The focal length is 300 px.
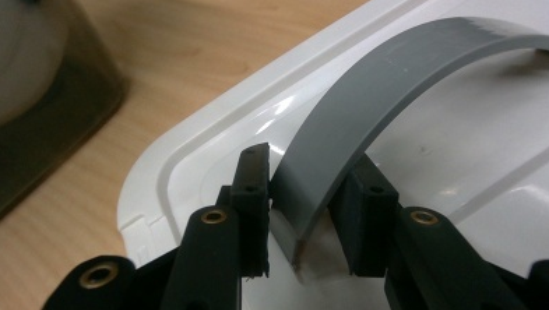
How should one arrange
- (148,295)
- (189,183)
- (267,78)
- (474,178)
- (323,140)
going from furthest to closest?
(267,78) → (189,183) → (474,178) → (323,140) → (148,295)

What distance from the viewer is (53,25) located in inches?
5.57

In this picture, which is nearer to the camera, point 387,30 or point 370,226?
point 370,226

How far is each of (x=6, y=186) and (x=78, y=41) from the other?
0.085 m

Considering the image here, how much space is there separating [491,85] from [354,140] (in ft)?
0.331

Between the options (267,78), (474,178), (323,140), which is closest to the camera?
(323,140)

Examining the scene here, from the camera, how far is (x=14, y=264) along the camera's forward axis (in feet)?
0.462

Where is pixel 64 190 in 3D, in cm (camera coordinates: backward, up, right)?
(-16.0, -1.9, -11.2)

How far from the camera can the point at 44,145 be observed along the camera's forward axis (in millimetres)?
162

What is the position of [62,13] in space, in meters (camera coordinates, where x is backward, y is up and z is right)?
(-0.144, 0.068, -0.102)

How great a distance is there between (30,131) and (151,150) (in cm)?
6.0

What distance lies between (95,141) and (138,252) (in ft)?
0.296

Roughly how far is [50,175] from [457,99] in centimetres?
21.5

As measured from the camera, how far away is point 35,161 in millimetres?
162

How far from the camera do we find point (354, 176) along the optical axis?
7.8cm

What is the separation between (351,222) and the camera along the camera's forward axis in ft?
0.255

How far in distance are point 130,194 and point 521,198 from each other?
16.0cm

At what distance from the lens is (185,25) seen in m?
0.227

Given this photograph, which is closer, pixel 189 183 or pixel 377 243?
pixel 377 243

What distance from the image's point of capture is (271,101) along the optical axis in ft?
0.562

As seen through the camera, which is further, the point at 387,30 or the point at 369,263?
the point at 387,30

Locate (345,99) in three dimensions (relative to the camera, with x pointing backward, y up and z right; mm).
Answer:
(-84, 15, 20)

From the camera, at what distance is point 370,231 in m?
0.073
